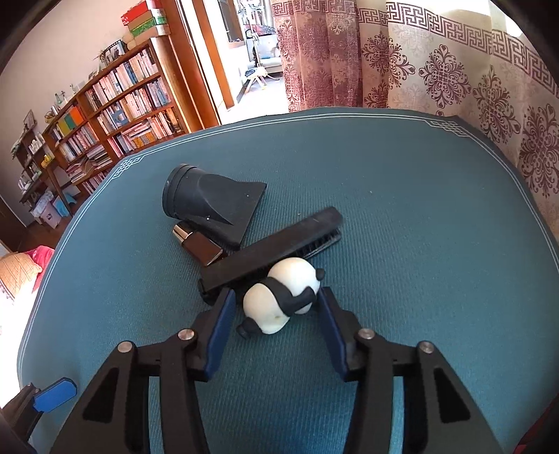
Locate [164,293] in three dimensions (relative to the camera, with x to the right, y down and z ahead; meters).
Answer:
(-0.086, 0.044, 0.147)

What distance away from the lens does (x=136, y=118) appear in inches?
45.42

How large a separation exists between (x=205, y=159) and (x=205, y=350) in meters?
0.263

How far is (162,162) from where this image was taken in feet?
1.021

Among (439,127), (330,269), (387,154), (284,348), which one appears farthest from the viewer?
(439,127)

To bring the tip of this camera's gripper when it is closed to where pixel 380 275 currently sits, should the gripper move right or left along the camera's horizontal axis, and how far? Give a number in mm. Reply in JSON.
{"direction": "right", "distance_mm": 67}

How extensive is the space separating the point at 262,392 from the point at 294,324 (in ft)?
0.146

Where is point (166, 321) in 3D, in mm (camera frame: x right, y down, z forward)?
(-79, 61, 132)

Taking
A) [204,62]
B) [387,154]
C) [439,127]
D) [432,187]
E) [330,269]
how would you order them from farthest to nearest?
[204,62], [439,127], [387,154], [432,187], [330,269]

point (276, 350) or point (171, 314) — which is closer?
point (276, 350)

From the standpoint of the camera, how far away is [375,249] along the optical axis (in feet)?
0.451

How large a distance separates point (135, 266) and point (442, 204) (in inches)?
11.44

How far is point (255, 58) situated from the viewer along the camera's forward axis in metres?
2.732

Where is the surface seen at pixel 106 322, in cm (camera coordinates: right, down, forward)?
(-15.2, 7.6, 13.7)

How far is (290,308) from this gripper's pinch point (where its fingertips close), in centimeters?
2.6

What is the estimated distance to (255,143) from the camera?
274mm

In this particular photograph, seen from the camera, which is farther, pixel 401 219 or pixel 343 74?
pixel 343 74

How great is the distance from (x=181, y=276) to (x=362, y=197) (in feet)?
0.533

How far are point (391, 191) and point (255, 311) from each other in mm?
154

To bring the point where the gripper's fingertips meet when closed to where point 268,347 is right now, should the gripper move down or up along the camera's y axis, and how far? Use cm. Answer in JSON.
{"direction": "down", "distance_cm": 2.6}

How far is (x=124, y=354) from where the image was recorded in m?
0.058

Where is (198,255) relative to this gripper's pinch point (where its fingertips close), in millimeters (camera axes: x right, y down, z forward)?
(-56, -24, 16)

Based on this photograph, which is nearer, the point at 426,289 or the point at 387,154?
the point at 426,289

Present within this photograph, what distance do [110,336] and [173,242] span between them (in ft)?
0.351

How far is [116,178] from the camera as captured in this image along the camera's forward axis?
0.335 m

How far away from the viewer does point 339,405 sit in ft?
0.270

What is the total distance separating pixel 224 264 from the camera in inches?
4.99
